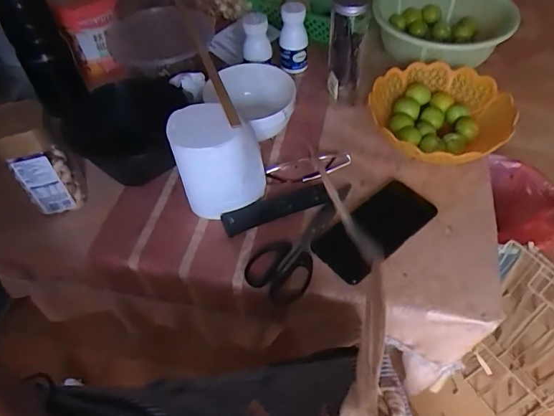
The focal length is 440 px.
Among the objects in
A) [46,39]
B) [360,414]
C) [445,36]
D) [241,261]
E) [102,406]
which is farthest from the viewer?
[445,36]

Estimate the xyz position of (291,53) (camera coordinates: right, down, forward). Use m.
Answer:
(0.024, -0.259, 0.742)

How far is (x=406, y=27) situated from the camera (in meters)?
0.812

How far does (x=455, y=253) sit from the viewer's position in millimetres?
545

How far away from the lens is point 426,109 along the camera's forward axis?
2.167ft

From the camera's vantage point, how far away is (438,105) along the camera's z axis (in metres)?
0.666

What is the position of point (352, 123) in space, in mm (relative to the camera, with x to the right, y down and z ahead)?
(118, -132, 695)

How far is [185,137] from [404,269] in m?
0.297

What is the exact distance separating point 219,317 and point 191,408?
203mm

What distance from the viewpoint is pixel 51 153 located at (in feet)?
1.790

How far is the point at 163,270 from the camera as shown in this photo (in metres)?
0.546

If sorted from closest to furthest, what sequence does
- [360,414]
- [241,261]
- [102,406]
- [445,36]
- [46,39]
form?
1. [360,414]
2. [102,406]
3. [241,261]
4. [46,39]
5. [445,36]

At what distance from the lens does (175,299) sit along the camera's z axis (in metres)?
0.606

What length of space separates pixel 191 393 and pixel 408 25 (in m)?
0.719

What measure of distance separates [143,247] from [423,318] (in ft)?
1.144

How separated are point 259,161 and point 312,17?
1.202ft

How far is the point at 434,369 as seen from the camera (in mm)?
553

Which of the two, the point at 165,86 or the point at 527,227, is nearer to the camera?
the point at 165,86

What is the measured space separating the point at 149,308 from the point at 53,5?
48.1 centimetres

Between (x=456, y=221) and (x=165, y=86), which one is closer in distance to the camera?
(x=456, y=221)

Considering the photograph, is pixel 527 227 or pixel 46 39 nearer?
pixel 46 39

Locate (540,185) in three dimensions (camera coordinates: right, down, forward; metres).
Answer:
(0.521, -0.045, 0.872)

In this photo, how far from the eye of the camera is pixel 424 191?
601 mm
